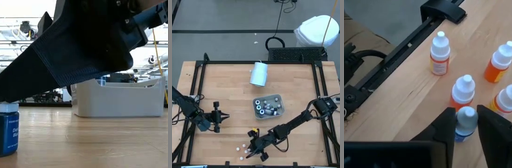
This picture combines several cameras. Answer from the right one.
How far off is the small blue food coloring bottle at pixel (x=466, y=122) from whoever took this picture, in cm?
Around 9.4 cm.
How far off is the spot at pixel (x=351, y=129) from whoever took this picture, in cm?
Around 13.7 cm.
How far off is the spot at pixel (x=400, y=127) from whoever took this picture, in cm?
Around 13.5 cm.
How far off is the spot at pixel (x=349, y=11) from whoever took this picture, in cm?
Around 156.1 cm.
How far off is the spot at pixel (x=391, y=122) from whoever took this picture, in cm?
Around 13.7 cm.
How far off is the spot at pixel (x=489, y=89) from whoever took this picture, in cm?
Around 14.9 cm.
